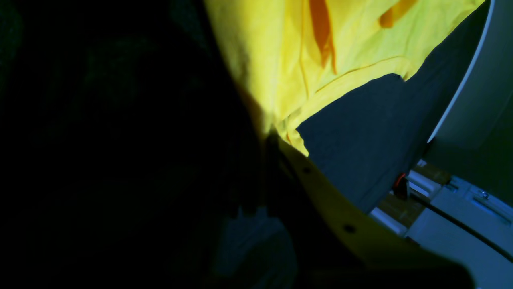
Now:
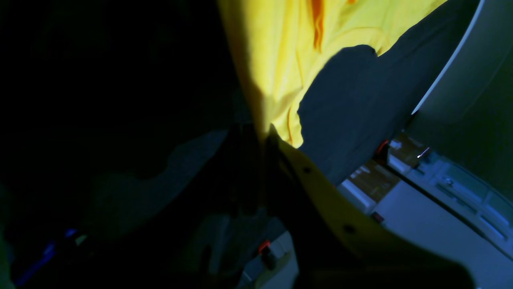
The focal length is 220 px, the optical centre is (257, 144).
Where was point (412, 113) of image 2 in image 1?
[428, 141]
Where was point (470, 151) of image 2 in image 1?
[501, 178]
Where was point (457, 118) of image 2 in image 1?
[479, 143]
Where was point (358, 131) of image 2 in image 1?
[364, 179]
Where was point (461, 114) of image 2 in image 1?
[483, 139]
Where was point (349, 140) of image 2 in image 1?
[356, 191]
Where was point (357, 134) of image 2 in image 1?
[365, 182]
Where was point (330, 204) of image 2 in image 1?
on the gripper
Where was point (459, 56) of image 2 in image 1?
[469, 80]
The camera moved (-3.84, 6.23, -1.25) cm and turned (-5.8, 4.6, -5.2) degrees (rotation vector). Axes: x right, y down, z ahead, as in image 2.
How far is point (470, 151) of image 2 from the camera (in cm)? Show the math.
Same point in image 1: (501, 178)
Lens distortion: too large to triangulate
Depth by eye ~ 62.2 cm
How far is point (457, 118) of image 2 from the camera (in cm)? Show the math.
Same point in image 1: (479, 143)
Lens distortion: small
With the camera's turn undone = (479, 143) rotated by (5.8, -4.6, 5.2) degrees = (446, 140)
Shift in y = 140 - 118 = 22 px
Pixels from centre = 140 - 144 = -4 px
Depth = (focal length * move down - pixels from centre * move ahead) / shift = (220 * 6.23 - (-4) * (-1.25)) / 22 = (1370.6 - 5) / 22 = 1365.6 / 22 = 62.1 cm
